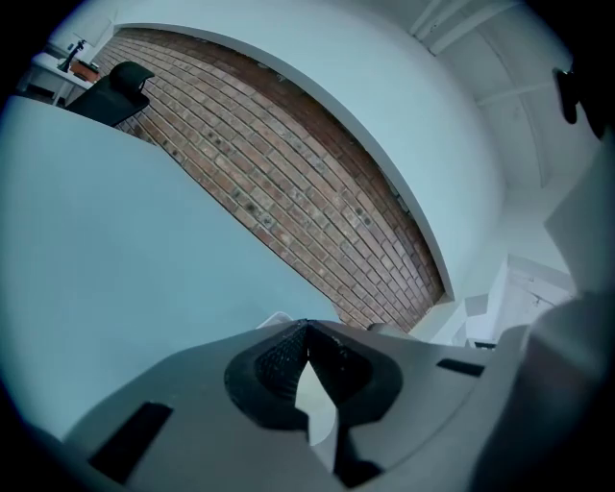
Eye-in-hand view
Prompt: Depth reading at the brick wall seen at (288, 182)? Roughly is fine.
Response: 64 centimeters

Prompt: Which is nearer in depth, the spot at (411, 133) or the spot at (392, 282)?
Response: The spot at (411, 133)

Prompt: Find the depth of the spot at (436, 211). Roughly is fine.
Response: 65 centimeters

